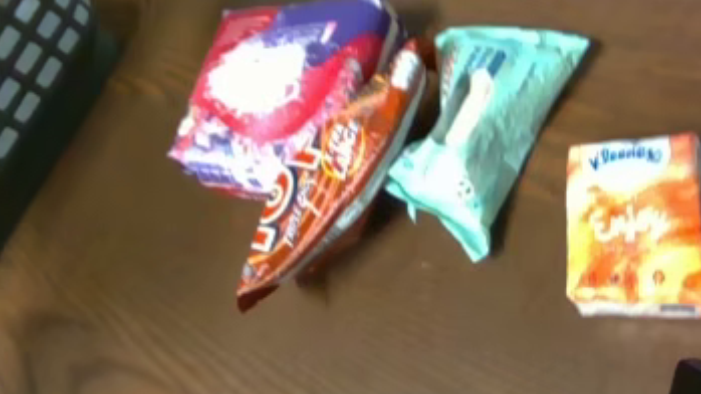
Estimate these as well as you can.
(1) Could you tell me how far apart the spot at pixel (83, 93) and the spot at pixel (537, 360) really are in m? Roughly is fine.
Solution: 0.47
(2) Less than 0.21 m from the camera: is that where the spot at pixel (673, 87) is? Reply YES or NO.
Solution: NO
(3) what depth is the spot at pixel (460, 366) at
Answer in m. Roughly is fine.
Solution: 0.31
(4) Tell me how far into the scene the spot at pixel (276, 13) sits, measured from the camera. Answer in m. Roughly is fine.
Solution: 0.41
